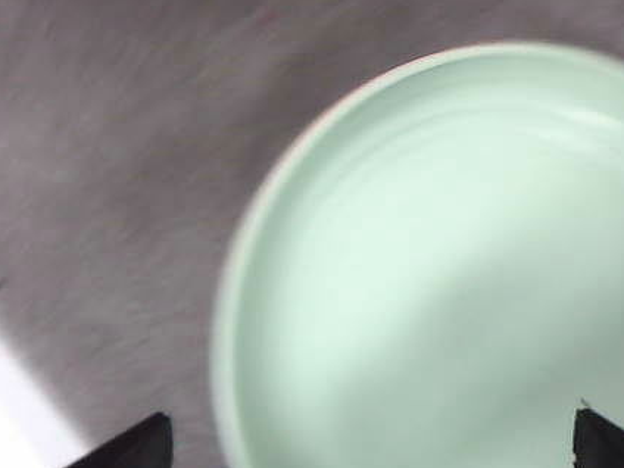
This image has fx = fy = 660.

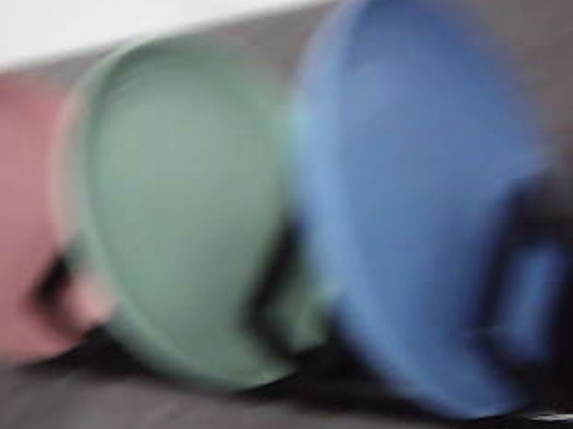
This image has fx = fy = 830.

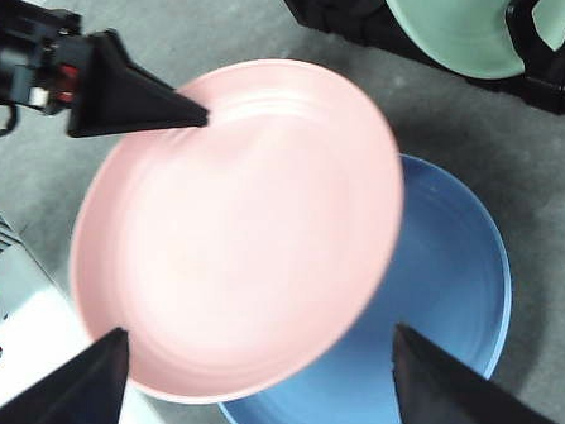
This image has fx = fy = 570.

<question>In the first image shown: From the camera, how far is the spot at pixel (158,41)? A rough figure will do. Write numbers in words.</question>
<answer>twenty-six centimetres</answer>
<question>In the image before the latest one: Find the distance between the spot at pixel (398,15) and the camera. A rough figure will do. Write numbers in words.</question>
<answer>thirty-nine centimetres</answer>
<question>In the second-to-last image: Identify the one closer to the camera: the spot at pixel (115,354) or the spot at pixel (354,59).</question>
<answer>the spot at pixel (354,59)</answer>
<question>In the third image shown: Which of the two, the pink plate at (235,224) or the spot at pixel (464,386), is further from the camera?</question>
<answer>the pink plate at (235,224)</answer>
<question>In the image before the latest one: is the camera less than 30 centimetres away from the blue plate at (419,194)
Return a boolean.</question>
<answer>false</answer>
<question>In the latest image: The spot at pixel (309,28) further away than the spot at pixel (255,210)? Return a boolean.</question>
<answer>true</answer>
